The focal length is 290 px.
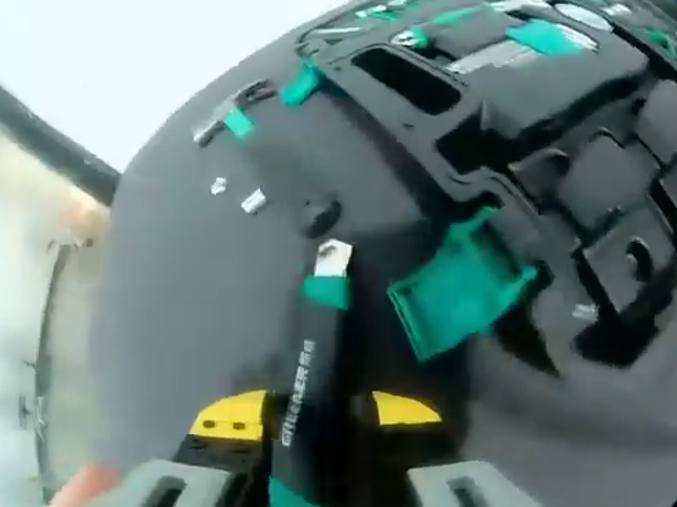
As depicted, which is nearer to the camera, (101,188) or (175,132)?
(175,132)

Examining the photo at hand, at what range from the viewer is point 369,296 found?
0.140 metres

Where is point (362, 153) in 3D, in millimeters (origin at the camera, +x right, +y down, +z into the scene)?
(17, -66, 182)

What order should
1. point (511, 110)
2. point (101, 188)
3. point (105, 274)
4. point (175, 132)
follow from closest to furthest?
point (511, 110), point (105, 274), point (175, 132), point (101, 188)

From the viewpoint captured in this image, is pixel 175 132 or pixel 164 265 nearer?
pixel 164 265

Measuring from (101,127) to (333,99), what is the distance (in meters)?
0.477

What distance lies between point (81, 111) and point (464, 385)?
0.649 meters

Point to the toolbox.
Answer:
(552,140)

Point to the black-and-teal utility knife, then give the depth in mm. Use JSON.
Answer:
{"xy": [307, 395], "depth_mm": 106}

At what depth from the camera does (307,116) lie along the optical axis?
227 mm

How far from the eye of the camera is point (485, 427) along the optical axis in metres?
0.094

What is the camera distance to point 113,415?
0.178 metres

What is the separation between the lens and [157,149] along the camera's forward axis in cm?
37.8

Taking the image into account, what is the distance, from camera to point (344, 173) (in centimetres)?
18.1

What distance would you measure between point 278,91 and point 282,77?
0.030 meters

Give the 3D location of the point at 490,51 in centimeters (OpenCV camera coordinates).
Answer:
(10.2, -13.0, 13.5)

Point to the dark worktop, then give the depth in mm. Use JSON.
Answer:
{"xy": [180, 305], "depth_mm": 192}

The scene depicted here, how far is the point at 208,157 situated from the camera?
0.882 ft

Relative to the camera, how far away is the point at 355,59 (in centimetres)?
17.8

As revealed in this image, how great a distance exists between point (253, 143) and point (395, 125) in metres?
0.156
